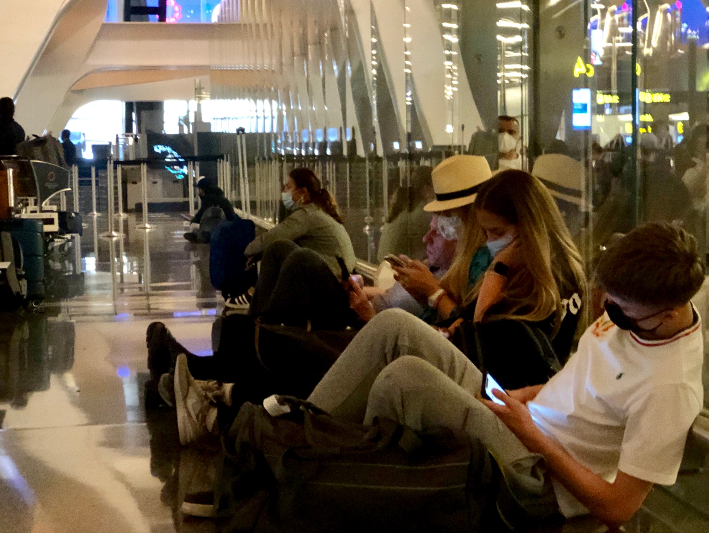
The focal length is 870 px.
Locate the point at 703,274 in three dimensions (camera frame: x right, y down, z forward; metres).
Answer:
(0.74, 0.02, 1.83)

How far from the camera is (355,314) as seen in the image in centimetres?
377

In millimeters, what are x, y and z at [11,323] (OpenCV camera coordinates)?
(-2376, 396, 6012)

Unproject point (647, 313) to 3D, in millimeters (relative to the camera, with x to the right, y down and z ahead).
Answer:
(623, 99, 1847)

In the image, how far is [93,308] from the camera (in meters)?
6.67

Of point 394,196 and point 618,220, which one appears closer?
point 618,220

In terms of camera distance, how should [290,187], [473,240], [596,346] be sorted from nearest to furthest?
[596,346]
[473,240]
[290,187]

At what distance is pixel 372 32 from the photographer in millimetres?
6145

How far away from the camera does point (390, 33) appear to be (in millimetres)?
5855

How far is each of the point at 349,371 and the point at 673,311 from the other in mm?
1066

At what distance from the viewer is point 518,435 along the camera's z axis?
2.14 metres

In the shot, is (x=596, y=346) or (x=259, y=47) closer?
(x=596, y=346)

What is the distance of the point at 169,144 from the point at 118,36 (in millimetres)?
3445

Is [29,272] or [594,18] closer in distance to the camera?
[594,18]

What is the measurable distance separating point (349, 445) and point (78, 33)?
2214 cm

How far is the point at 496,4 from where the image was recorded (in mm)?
4879

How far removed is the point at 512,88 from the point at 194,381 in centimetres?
255

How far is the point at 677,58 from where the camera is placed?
2.68 metres

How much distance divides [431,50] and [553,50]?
43.3 inches

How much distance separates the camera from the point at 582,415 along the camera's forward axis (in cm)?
206

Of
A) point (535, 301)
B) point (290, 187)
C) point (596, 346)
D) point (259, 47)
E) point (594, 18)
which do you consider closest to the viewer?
point (596, 346)

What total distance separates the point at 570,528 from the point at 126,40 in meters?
23.4

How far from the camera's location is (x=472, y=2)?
498 centimetres
